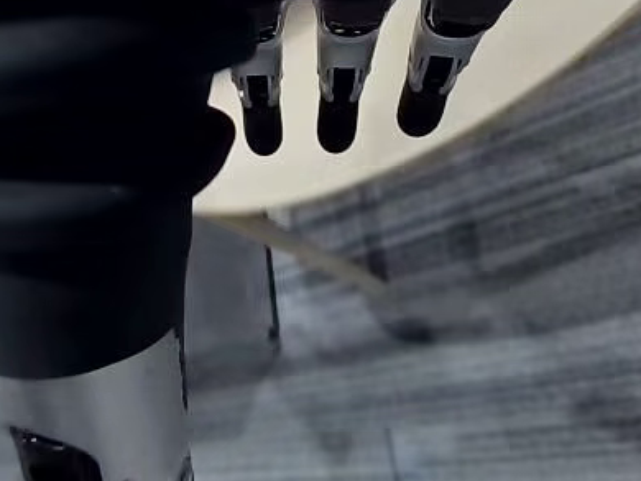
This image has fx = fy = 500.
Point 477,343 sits 628 millimetres from the camera.
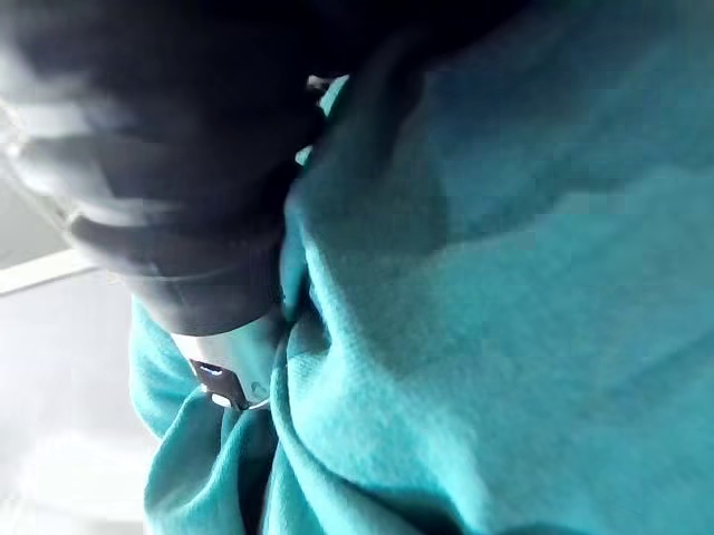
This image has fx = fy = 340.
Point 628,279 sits 68 millimetres from the camera.
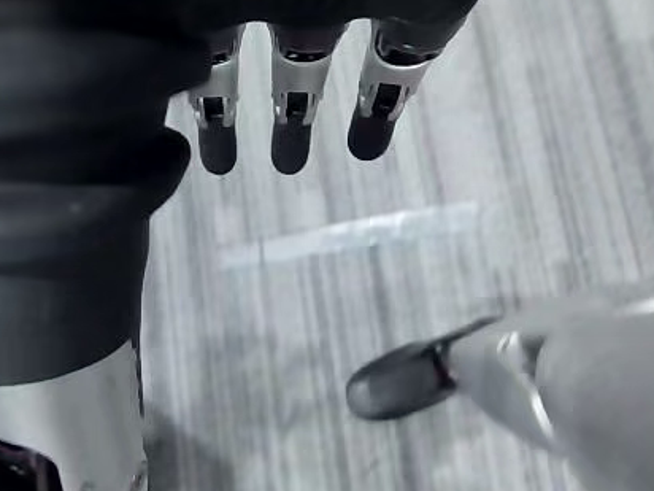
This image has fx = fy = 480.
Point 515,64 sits 613 millimetres from the camera.
